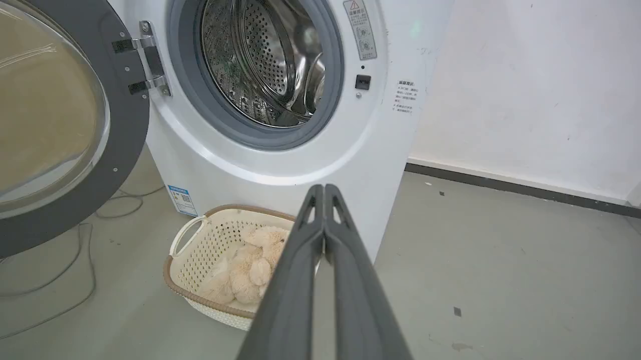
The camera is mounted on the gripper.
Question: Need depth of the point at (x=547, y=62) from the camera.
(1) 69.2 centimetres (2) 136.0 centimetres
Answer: (1) 69.2 centimetres

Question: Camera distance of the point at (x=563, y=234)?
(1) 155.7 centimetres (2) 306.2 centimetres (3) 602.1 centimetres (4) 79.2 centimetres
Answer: (4) 79.2 centimetres

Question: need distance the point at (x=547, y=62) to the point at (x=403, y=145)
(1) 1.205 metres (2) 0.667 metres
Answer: (2) 0.667 metres

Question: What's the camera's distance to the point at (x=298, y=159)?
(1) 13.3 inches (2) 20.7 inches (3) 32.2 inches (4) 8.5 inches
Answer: (2) 20.7 inches

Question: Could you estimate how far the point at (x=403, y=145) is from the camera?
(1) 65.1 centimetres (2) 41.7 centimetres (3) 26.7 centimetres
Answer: (2) 41.7 centimetres

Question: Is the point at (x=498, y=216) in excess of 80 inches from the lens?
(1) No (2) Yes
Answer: (1) No

